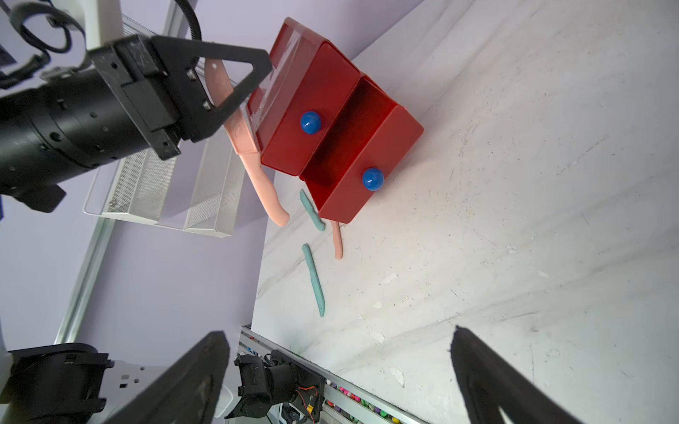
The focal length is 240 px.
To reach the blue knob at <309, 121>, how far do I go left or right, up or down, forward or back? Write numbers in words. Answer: Left thirty-nine millimetres, up thirty-eight millimetres and forward two hundred ninety-five millimetres
